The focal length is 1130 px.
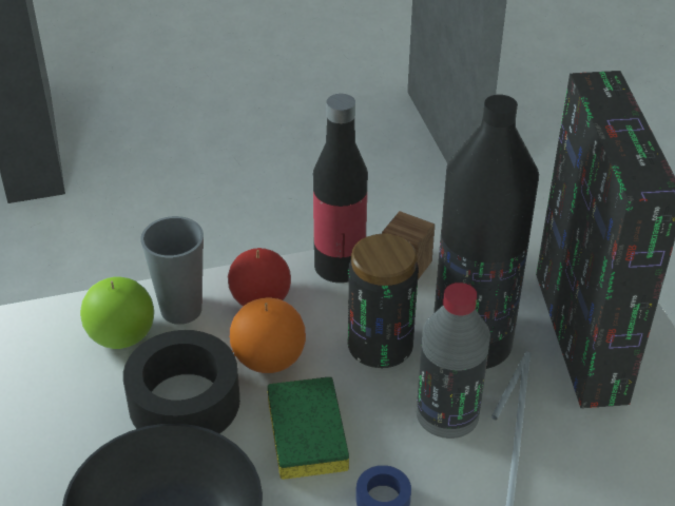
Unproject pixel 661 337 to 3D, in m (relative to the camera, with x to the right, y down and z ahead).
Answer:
(0.354, 0.093, 1.236)

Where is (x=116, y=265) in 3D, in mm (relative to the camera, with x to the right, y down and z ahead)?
(-485, 27, 2470)

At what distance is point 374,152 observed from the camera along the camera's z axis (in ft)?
9.10

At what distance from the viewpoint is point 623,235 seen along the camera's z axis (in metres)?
1.00

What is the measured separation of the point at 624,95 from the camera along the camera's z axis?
1.09 meters

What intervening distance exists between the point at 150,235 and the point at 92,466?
266 millimetres

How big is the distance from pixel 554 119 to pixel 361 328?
72.48 inches

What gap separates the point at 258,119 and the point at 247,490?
75.22 inches

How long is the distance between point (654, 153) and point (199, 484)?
0.53 meters

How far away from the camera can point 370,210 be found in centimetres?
261.1

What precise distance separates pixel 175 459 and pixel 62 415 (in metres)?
0.14

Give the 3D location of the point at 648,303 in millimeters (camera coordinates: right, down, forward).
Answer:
(292, 47, 1064)

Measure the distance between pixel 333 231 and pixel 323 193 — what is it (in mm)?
51

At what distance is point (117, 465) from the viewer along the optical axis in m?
1.08

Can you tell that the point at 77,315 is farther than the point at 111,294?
Yes

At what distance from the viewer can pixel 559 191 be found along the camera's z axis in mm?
1187

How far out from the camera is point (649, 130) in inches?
41.41

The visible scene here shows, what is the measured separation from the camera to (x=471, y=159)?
1.04 m

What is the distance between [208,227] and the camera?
8.415ft
